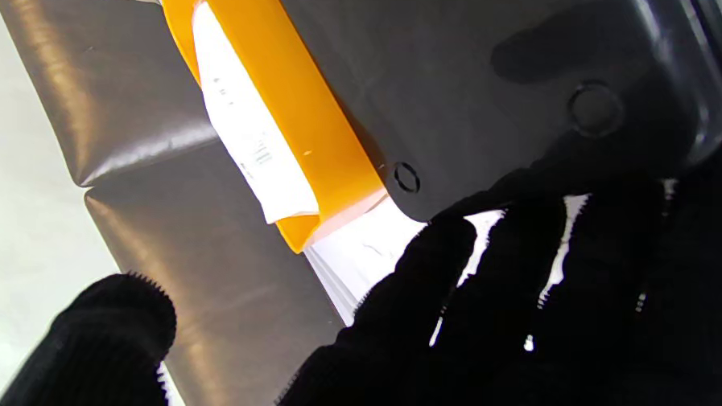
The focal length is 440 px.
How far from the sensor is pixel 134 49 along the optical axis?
1.906 feet

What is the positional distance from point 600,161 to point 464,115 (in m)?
0.04

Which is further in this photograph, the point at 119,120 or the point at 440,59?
the point at 119,120

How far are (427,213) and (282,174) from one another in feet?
0.29

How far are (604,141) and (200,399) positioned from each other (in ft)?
1.59

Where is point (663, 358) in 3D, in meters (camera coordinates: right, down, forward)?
(0.056, 0.029, 0.077)

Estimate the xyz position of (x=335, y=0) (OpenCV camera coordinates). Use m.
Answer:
(-0.009, -0.072, 0.161)

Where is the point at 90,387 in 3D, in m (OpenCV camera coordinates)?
(-0.046, 0.032, 0.076)

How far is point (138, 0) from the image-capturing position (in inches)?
23.99

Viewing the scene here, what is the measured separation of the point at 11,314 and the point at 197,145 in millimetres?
258

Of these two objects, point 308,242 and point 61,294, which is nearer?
point 308,242

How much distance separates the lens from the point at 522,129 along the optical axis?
0.372ft

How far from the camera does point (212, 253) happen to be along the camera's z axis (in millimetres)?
520

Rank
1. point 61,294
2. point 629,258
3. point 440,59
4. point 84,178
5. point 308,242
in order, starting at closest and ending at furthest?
1. point 629,258
2. point 440,59
3. point 308,242
4. point 61,294
5. point 84,178

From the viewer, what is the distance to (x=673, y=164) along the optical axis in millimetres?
84

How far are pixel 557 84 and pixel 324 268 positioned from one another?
403 mm

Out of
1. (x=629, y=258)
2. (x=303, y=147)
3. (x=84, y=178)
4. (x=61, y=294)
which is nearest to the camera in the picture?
(x=629, y=258)

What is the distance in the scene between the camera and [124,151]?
0.53 metres

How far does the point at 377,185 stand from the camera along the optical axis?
189mm

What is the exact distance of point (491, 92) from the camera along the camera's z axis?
0.383 ft

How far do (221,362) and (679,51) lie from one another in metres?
0.50

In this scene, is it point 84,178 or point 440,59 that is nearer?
point 440,59

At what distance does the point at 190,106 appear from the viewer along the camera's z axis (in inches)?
22.77
